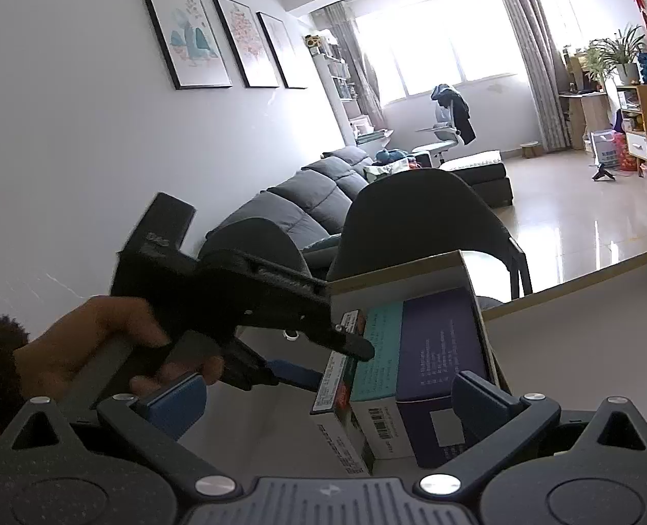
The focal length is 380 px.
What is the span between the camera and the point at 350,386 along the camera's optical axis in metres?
0.285

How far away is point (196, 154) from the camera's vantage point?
1535 mm

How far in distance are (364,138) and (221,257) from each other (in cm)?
388.1

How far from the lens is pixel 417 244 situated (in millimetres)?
983

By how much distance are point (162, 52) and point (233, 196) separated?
0.771 meters

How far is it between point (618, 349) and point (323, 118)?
3397mm

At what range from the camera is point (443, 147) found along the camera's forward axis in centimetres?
366.3

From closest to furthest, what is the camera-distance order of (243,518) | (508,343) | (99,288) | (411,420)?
(243,518)
(411,420)
(508,343)
(99,288)

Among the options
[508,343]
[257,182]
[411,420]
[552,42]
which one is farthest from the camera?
[552,42]

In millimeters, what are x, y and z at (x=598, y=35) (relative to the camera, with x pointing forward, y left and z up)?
(2425, -2552, 2195)

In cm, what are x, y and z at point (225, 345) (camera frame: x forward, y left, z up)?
(23.4, 6.2, -5.2)

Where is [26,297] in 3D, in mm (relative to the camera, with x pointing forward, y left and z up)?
(734, 733, -73)

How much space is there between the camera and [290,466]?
32.1cm

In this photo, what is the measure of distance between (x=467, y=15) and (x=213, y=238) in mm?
4189

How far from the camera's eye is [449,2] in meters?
3.566

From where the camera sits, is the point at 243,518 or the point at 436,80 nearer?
the point at 243,518

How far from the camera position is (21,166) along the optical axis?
0.766 metres

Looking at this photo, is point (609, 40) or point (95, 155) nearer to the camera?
point (95, 155)

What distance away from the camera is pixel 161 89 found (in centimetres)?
137.5

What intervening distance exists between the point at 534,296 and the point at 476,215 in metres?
0.619

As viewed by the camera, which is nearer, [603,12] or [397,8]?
[603,12]

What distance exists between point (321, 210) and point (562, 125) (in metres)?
3.512

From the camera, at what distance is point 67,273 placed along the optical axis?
87.0cm
